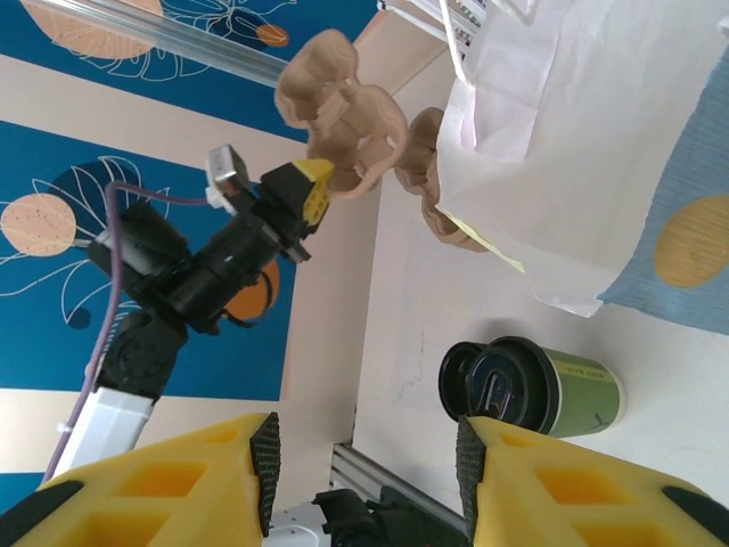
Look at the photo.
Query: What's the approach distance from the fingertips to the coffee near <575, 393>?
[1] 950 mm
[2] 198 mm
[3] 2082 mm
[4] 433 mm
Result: 2
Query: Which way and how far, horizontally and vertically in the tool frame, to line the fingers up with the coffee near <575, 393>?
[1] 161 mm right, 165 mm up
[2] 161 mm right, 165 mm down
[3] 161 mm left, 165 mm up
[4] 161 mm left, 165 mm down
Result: 2
